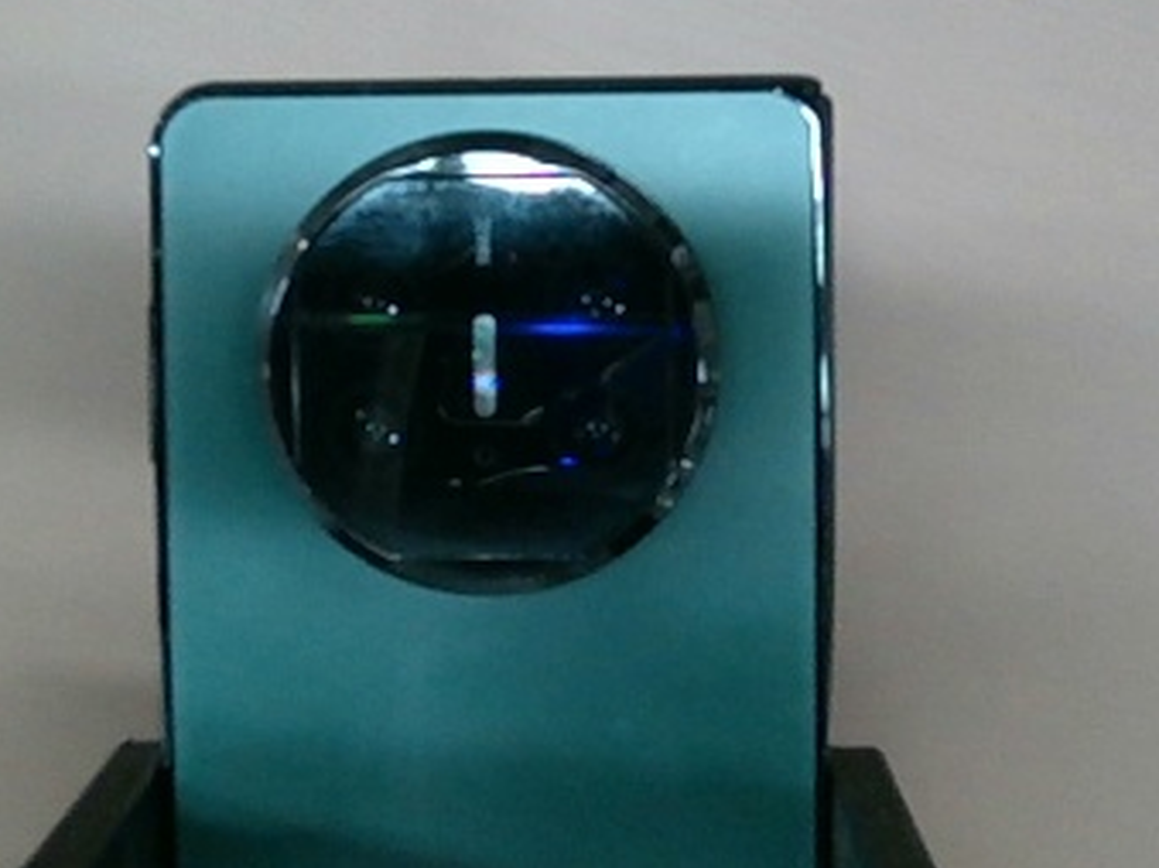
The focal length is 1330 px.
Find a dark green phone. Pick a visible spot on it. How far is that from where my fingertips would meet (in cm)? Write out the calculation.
Where the fingertips would meet: pixel (498, 795), depth ≈ 16.4 cm
Dark green phone: pixel (490, 340), depth ≈ 12.8 cm
Forward = object depth - fingertip depth = 12.8 - 16.4 = -3.6 cm
Right of the fingertips ≈ 0.2 cm
Down from the fingertips ≈ -5.8 cm
Distance = √(forward² + right² + down²) = √((-3.6)² + 0.2² + (-5.8)²) = 6.8 cm
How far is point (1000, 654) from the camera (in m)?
0.218
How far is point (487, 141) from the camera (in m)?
0.129
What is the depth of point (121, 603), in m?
0.209
